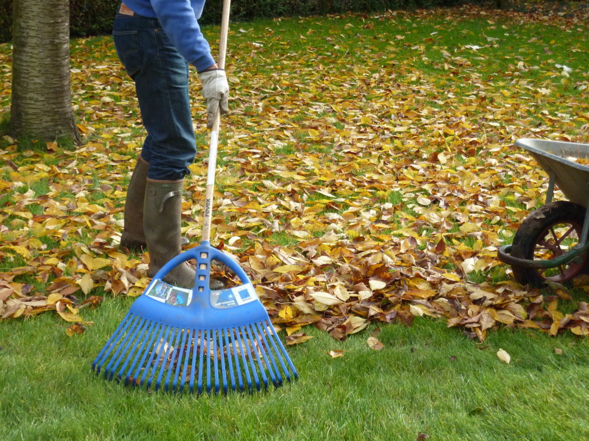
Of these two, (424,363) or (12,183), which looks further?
(12,183)

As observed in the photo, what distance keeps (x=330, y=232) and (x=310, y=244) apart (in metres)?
0.23

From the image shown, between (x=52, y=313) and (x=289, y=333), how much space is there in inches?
42.4

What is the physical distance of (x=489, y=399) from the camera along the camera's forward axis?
212 cm

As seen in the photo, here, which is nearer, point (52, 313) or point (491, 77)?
point (52, 313)

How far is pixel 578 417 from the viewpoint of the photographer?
6.57 ft

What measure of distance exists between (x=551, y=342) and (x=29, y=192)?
3.45 metres

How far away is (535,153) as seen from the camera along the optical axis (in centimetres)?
274

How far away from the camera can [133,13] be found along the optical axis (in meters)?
2.61

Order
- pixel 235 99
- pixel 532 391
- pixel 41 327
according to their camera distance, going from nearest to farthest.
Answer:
pixel 532 391, pixel 41 327, pixel 235 99

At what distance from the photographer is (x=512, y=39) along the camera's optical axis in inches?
404

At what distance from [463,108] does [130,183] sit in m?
4.38

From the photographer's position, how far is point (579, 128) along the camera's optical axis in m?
5.94

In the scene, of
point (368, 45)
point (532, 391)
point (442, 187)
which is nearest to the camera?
point (532, 391)

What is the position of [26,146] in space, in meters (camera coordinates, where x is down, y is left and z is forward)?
(-0.64, 2.32, 5.25)

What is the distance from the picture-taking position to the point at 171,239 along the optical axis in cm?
292

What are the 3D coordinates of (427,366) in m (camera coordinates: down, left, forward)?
(0.57, -0.52, 2.35)

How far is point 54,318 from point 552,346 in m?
2.11

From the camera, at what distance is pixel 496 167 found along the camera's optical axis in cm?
477

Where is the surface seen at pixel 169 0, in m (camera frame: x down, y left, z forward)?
(-0.83, 0.47, 2.28)

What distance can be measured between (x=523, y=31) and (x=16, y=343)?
1074 cm

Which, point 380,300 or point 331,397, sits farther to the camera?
point 380,300

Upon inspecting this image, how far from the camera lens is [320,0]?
495 inches
